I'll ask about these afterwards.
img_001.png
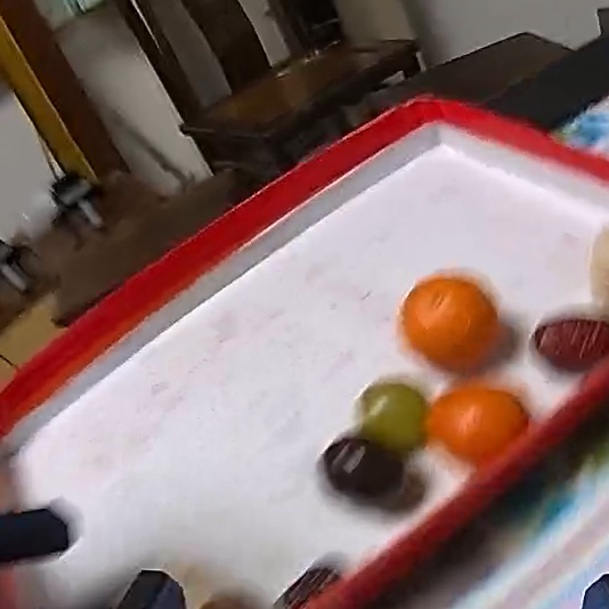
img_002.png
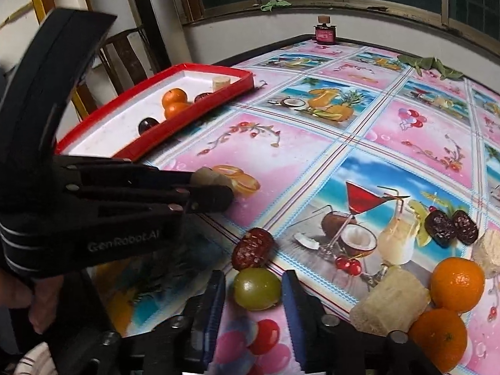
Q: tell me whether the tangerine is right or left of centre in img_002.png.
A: right
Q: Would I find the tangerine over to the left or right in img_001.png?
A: right
